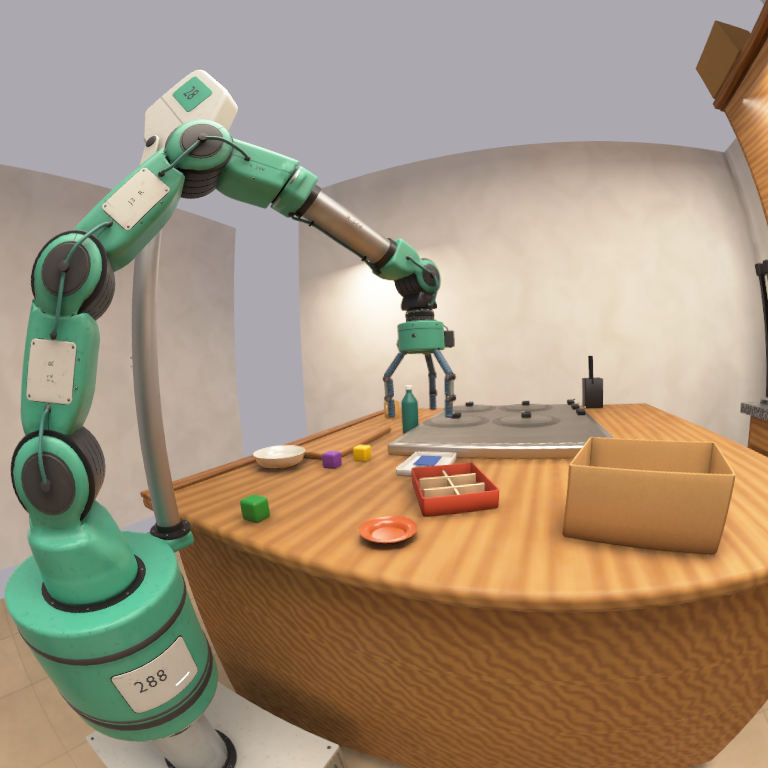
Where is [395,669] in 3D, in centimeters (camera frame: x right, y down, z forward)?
(2.4, 58.9, 53.1)

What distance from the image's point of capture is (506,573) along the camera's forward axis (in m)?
0.44

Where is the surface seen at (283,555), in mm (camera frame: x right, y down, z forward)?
(-181, 309, 544)

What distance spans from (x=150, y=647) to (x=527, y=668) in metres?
0.61

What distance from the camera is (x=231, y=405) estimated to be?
349.0 cm

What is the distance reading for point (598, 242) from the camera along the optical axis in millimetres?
1989

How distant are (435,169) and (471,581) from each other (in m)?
2.88

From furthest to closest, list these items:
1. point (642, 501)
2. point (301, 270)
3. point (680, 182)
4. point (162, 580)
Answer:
point (301, 270)
point (680, 182)
point (642, 501)
point (162, 580)

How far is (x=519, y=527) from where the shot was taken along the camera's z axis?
0.58 meters

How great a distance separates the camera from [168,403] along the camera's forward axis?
107.68 inches

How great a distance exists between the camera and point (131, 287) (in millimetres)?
2333

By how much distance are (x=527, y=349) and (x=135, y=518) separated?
3500 mm

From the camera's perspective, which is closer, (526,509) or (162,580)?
(162,580)

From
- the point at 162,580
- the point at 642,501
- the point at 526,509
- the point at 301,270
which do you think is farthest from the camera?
the point at 301,270

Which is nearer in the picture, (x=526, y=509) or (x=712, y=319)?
(x=526, y=509)

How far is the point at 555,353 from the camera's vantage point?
2.20 metres

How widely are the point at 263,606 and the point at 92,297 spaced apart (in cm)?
73.5

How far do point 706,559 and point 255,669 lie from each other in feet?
3.81

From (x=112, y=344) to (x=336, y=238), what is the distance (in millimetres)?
2685

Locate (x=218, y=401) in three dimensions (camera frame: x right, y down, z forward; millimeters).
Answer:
(-1751, 185, 3319)

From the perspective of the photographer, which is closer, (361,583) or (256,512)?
(361,583)

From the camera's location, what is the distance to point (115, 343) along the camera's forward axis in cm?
222.1

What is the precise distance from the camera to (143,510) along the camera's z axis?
2.36m
